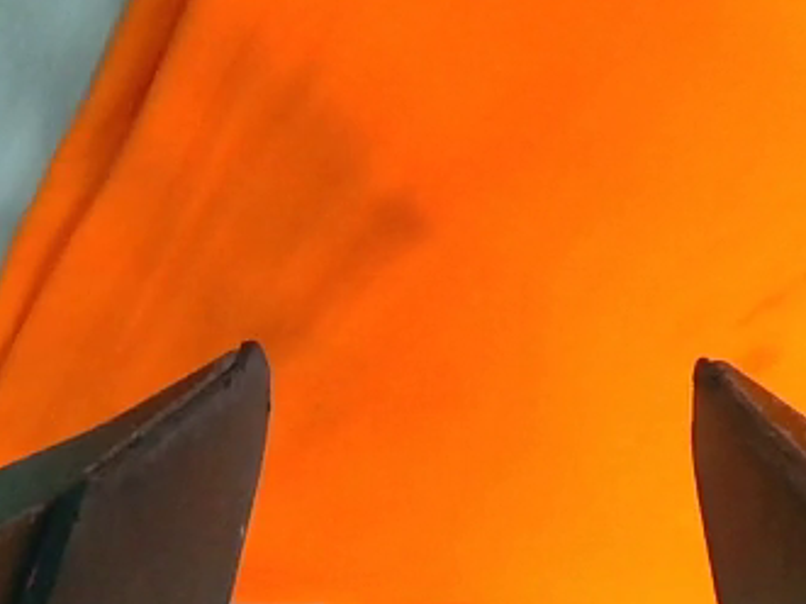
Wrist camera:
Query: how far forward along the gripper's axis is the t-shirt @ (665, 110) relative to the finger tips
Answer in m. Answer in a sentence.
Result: The t-shirt @ (665, 110) lies ahead of the gripper tips, along the gripper axis, by 0.102 meters.
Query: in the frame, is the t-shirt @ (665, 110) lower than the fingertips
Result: No.
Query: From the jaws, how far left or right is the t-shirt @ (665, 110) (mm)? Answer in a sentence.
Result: The side offset from the fingertips to the t-shirt @ (665, 110) works out to 42 millimeters to the right.
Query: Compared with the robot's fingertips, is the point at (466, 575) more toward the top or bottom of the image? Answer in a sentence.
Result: The point at (466, 575) is nearer the bottom of the image than the robot's fingertips.
